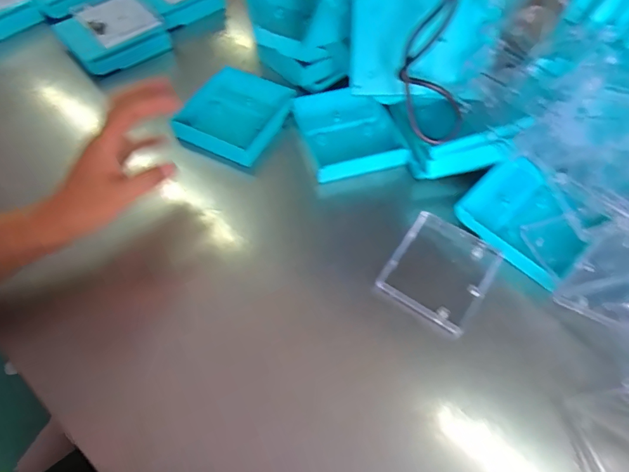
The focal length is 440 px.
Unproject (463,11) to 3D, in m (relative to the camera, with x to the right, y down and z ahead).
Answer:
(0.142, -0.214, 0.420)

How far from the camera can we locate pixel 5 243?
0.340m

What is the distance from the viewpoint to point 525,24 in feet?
1.475

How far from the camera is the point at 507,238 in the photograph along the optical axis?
43.6cm

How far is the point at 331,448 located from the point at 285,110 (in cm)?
37.8

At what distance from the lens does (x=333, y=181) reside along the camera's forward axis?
1.577ft

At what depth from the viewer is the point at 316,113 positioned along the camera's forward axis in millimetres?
524

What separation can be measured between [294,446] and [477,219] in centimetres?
29.6

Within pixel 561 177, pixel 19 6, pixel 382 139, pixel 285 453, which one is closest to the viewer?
pixel 561 177

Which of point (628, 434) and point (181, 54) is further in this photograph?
point (181, 54)

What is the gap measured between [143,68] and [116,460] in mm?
476

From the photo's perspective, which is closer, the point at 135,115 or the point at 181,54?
the point at 135,115

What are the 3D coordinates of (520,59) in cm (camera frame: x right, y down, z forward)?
(19.9, -17.1, 42.9)

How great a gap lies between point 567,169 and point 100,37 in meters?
0.554

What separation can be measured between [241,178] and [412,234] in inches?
7.61

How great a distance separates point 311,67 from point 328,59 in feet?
0.072

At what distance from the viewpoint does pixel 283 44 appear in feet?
1.652

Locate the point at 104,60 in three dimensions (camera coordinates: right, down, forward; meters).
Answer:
(-0.262, -0.219, 0.537)

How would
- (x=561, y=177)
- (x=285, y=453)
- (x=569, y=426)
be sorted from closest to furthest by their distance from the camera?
(x=569, y=426)
(x=561, y=177)
(x=285, y=453)

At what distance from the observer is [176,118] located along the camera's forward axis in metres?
0.486

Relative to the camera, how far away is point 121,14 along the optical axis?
1.911 ft

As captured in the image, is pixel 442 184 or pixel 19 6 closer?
pixel 442 184

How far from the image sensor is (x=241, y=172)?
0.477 m
